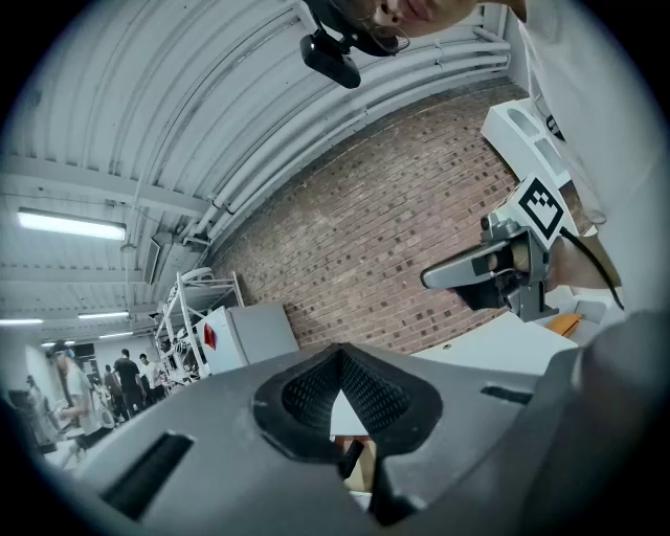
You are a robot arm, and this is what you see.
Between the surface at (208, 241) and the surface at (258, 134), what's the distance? 135.1 centimetres
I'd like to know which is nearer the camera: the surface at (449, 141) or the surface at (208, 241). the surface at (449, 141)
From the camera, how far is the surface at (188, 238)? 143.5 centimetres
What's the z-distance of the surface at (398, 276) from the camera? 103.9 centimetres
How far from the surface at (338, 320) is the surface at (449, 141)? 169.4 centimetres
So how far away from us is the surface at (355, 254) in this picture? 116.2 centimetres
